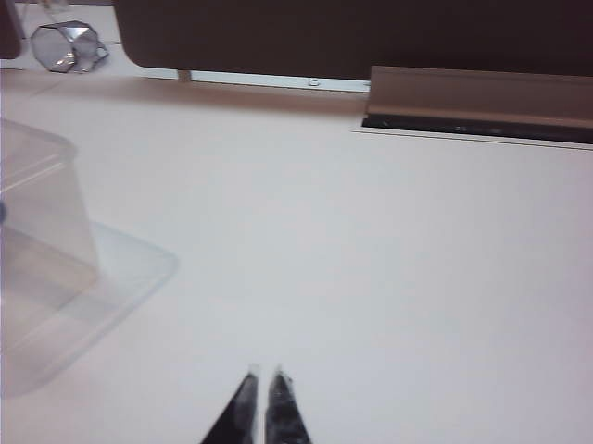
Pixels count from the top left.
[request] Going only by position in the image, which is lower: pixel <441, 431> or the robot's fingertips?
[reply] pixel <441, 431>
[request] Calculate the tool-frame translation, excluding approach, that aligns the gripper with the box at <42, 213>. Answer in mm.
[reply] left: 156mm and down: 52mm
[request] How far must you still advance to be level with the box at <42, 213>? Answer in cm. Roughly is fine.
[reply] ~16cm
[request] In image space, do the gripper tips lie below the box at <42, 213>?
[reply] yes
